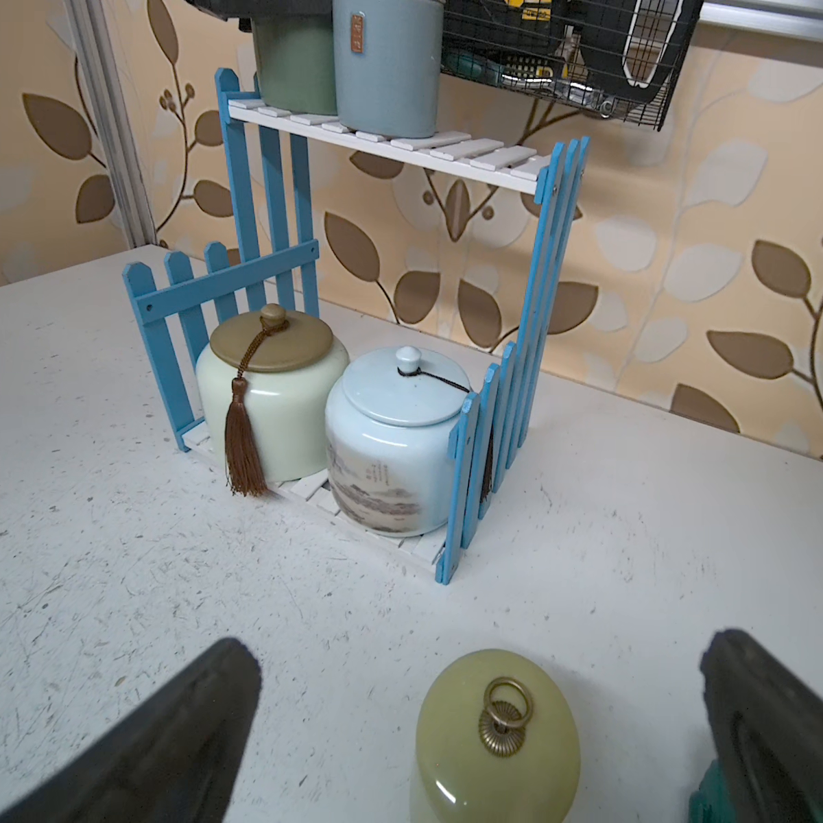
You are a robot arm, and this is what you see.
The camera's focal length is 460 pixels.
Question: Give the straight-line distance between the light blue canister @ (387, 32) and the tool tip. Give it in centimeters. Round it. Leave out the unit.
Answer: 36

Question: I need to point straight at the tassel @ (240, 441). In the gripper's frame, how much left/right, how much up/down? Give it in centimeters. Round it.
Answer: 19 left, 10 down

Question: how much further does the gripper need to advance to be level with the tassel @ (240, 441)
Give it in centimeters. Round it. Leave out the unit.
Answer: 25

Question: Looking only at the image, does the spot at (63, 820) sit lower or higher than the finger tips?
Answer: lower

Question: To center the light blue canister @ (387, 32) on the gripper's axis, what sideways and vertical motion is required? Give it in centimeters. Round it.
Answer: 6 left, 16 up

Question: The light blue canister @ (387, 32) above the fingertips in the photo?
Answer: yes

